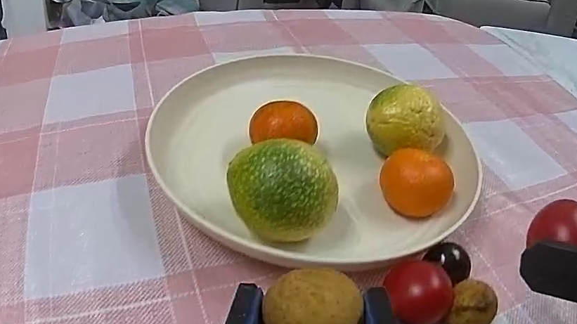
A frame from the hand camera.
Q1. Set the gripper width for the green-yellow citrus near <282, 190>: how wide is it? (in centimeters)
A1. 4.7 cm.

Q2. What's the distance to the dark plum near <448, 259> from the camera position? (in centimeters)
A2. 19.1 cm.

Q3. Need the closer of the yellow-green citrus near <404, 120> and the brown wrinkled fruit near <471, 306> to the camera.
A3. The brown wrinkled fruit.

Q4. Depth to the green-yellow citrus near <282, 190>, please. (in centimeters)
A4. 18.3 cm.

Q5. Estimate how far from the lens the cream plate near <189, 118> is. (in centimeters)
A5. 26.4 cm.

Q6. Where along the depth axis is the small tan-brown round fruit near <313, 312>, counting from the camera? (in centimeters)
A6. 10.5 cm.

